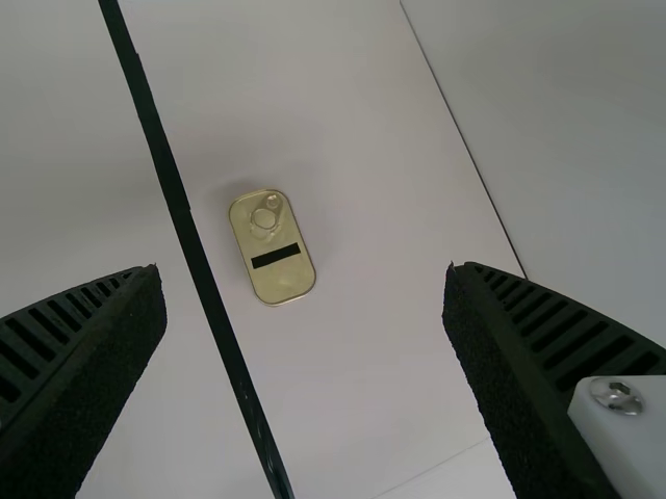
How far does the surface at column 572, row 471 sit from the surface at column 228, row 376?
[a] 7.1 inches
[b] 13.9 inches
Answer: [b] 13.9 inches
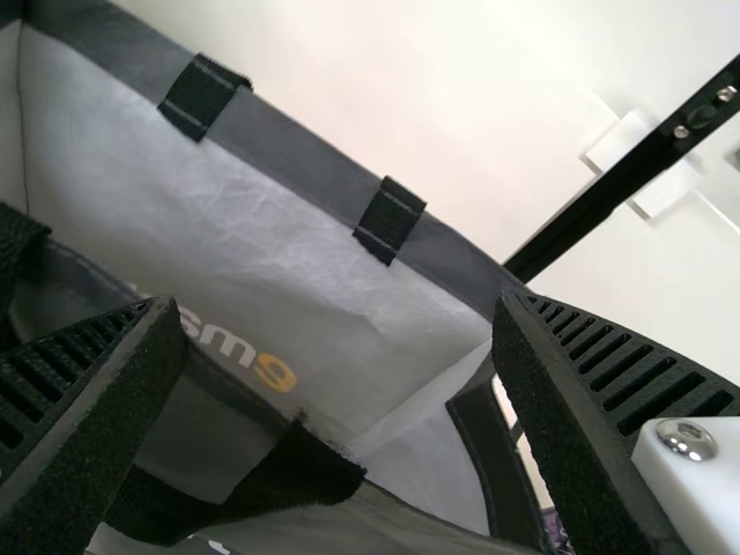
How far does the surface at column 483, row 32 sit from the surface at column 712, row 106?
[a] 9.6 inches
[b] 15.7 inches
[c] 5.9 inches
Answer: [a] 9.6 inches
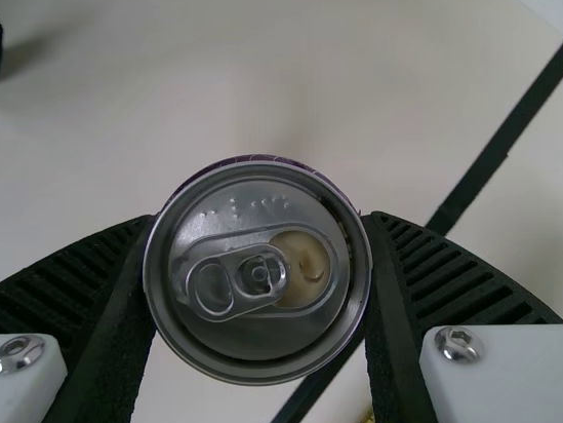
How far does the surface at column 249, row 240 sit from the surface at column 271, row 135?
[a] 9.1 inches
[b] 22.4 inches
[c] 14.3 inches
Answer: [a] 9.1 inches
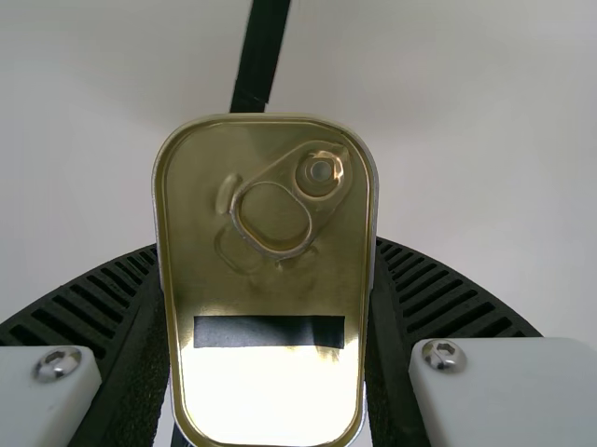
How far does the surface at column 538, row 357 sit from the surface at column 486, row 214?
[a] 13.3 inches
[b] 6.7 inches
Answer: [b] 6.7 inches
